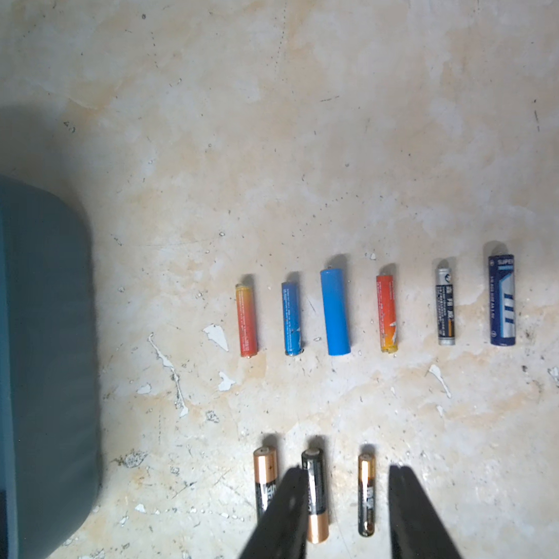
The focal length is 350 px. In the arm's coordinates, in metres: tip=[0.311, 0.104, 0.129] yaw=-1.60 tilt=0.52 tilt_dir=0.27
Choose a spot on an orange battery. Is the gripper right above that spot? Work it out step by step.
Orange battery: at (386, 280)
Going straight down, the gripper lands at: (366, 385)
Error right in the image ~ 0.012 m
Error up in the image ~ 0.060 m
Image right, in the arm's axes = (cos(yaw), sin(yaw)) = (cos(-1.60), sin(-1.60)) = (-0.029, -1.000)
Image up, in the arm's axes = (-sin(yaw), cos(yaw)) = (1.000, -0.029)
Move = error right * image right + error up * image up = 0.012 * (-0.029, -1.000) + 0.060 * (1.000, -0.029) = (0.060, -0.014) m
Target = tip + move = (0.311, 0.104) + (0.060, -0.014) = (0.371, 0.090) m
Distance to move = sqrt(0.060**2 + (-0.014)**2) = 0.062 m
Lined up (within 0.02 m)? 0.062 >= 0.02, so no
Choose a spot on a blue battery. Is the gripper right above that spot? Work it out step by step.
Blue battery: at (334, 304)
Going straight down, the gripper lands at: (366, 385)
Error right in the image ~ -0.018 m
Error up in the image ~ 0.046 m
Image right, in the arm's axes = (cos(yaw), sin(yaw)) = (cos(-1.60), sin(-1.60)) = (-0.029, -1.000)
Image up, in the arm's axes = (-sin(yaw), cos(yaw)) = (1.000, -0.029)
Move = error right * image right + error up * image up = -0.018 * (-0.029, -1.000) + 0.046 * (1.000, -0.029) = (0.047, 0.017) m
Target = tip + move = (0.311, 0.104) + (0.047, 0.017) = (0.358, 0.121) m
Distance to move = sqrt(0.047**2 + 0.017**2) = 0.050 m
Lined up (within 0.02 m)? 0.050 >= 0.02, so no
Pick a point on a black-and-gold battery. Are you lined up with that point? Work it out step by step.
Black-and-gold battery: at (314, 467)
Going straight down, the gripper lands at: (366, 385)
Error right in the image ~ -0.031 m
Error up in the image ~ -0.044 m
Image right, in the arm's axes = (cos(yaw), sin(yaw)) = (cos(-1.60), sin(-1.60)) = (-0.029, -1.000)
Image up, in the arm's axes = (-sin(yaw), cos(yaw)) = (1.000, -0.029)
Move = error right * image right + error up * image up = -0.031 * (-0.029, -1.000) + (-0.044) * (1.000, -0.029) = (-0.043, 0.032) m
Target = tip + move = (0.311, 0.104) + (-0.043, 0.032) = (0.268, 0.136) m
Distance to move = sqrt((-0.043)**2 + 0.032**2) = 0.054 m
Lined up (within 0.02 m)? 0.054 >= 0.02, so no
